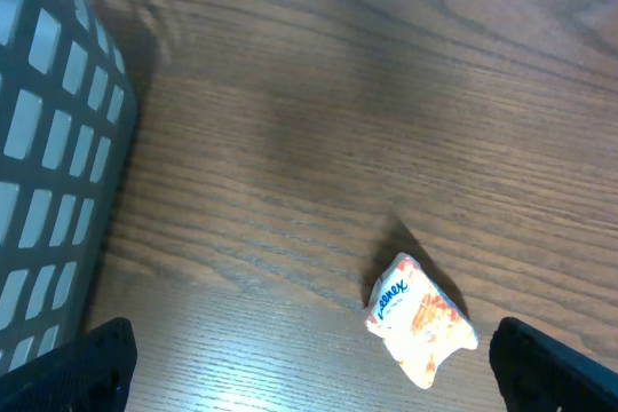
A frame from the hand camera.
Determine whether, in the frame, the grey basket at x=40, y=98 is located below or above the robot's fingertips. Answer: Above.
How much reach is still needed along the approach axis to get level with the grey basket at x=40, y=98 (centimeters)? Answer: 8.2 cm.
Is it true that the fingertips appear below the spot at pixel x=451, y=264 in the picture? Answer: Yes.
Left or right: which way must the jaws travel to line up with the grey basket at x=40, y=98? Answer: Left.
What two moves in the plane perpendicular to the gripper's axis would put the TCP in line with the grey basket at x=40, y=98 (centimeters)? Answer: Left: 10.9 cm, up: 4.6 cm.
